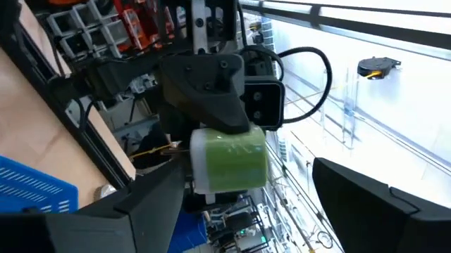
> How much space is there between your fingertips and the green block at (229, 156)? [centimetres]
1.7 centimetres
